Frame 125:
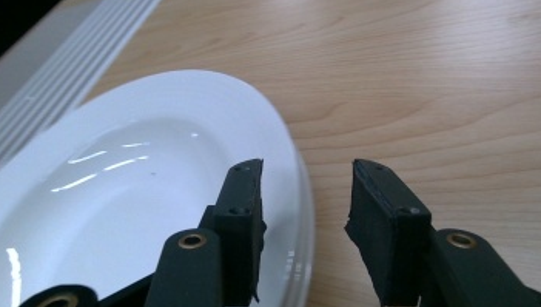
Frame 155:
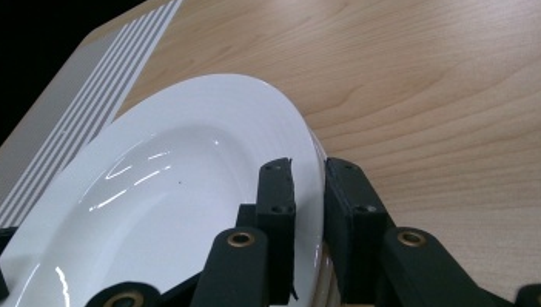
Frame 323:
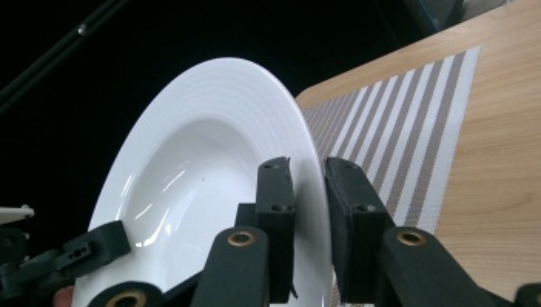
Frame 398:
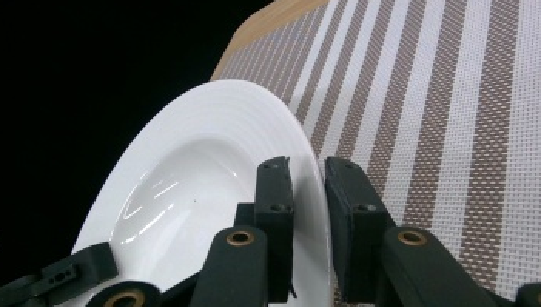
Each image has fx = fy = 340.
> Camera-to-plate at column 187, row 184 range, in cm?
Seen from the camera, the plate at column 187, row 184 lies at a depth of 20.8 cm.
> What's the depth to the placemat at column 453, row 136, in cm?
The estimated depth of the placemat at column 453, row 136 from the camera is 13.4 cm.
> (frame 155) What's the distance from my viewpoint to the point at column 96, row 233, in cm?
The distance from the camera to the point at column 96, row 233 is 20.8 cm.
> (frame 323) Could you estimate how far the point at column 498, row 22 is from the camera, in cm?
The camera is separated from the point at column 498, row 22 by 33.4 cm.
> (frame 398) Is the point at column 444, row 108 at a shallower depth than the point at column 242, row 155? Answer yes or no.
yes
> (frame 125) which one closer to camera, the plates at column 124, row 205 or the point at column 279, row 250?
Looking at the plates at column 124, row 205 and the point at column 279, row 250, what sits nearer the lens is the point at column 279, row 250.
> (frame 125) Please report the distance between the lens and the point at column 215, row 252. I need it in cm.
Looking through the camera, the point at column 215, row 252 is about 6.5 cm away.
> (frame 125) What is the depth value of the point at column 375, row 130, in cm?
Along the camera's viewing axis, the point at column 375, row 130 is 18.8 cm out.
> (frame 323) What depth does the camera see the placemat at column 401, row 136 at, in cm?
The depth at the placemat at column 401, row 136 is 32.4 cm.
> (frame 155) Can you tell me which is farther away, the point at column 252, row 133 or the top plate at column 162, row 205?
Measured from the camera, the farther of the point at column 252, row 133 and the top plate at column 162, row 205 is the top plate at column 162, row 205.
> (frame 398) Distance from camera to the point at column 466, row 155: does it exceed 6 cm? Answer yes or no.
yes
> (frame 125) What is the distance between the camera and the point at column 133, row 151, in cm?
From the lens, the point at column 133, row 151 is about 20.5 cm away.
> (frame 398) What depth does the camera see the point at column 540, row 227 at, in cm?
The range from the camera to the point at column 540, row 227 is 9.8 cm.
